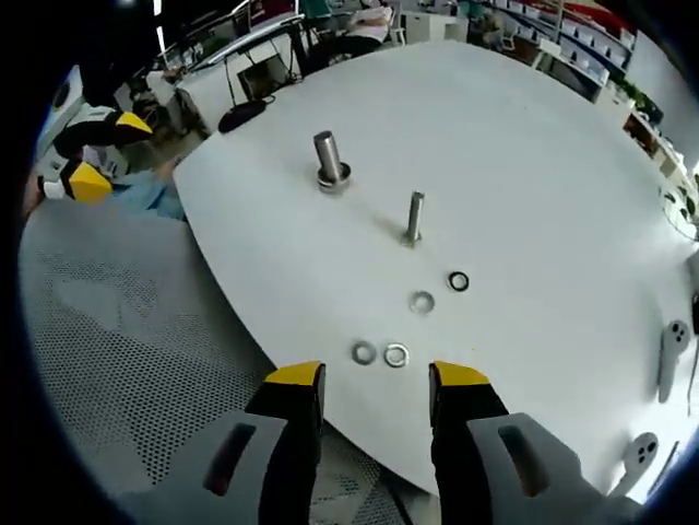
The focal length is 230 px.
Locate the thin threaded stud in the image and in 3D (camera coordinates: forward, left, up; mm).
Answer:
(414,218), at (177, -37, 36)

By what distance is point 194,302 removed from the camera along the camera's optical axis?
21.1 centimetres

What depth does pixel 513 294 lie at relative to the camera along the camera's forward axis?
0.178m

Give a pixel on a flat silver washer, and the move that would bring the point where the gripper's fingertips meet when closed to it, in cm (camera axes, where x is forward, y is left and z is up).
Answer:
(422, 302), offset (5.8, -3.4, 2.4)

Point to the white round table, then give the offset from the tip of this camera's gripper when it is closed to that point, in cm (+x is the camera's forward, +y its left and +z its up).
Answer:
(546,175), offset (10.6, -23.9, 17.8)

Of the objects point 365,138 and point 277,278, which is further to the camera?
point 365,138

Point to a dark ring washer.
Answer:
(458,282)

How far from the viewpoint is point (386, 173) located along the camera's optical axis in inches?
9.76

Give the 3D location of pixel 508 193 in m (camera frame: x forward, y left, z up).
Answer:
(0.224, -0.165, 0.082)

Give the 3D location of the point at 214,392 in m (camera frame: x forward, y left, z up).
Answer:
(0.159, 0.144, -0.121)

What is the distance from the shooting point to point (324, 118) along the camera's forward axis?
0.317 metres

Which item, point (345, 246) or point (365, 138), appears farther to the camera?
point (365, 138)

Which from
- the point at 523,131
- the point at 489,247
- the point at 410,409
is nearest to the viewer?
the point at 410,409

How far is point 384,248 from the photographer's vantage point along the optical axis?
0.686ft

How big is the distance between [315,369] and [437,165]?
0.811 feet

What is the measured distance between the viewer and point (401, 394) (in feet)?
0.515

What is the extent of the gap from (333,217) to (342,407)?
176mm

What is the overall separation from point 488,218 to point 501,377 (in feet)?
0.508

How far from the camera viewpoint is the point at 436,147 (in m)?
0.263

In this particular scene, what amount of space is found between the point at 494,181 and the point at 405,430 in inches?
10.71

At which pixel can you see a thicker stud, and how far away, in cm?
[329,160], 20.6 cm

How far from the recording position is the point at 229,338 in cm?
19.6
